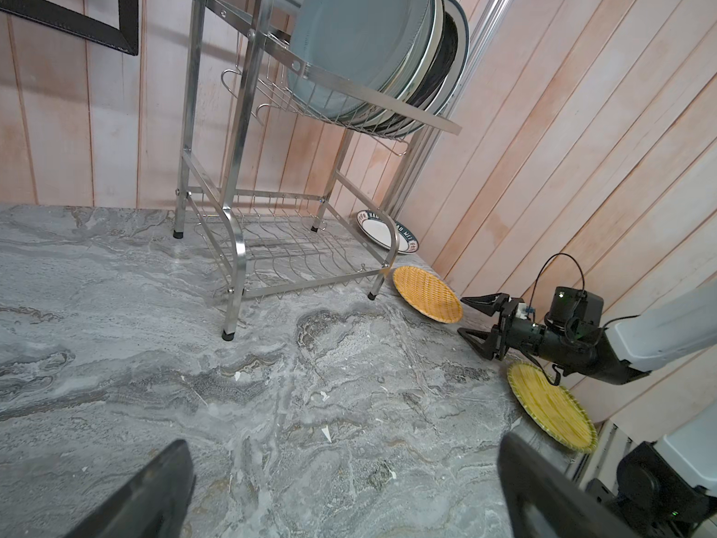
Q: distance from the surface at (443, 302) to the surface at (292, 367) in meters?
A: Straight line: 0.413m.
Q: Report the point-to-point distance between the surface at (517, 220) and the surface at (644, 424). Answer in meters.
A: ~0.469m
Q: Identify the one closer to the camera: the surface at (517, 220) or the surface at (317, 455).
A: The surface at (317, 455) is nearer the lens.
